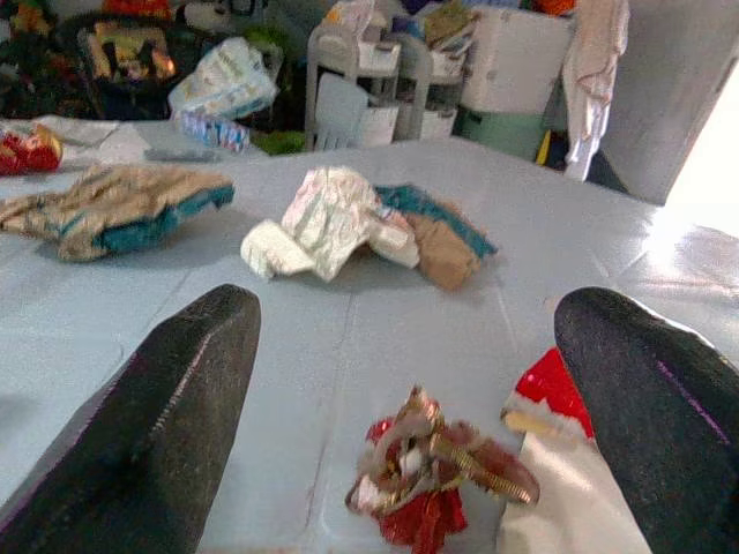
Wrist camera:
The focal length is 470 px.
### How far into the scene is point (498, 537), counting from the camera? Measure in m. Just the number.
0.181

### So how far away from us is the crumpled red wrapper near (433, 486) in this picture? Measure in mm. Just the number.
162

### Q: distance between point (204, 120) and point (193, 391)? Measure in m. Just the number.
1.419

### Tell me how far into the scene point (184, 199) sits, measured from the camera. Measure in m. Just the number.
0.319

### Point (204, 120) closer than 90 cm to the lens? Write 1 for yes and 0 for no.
0

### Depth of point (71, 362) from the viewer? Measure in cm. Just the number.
22.7

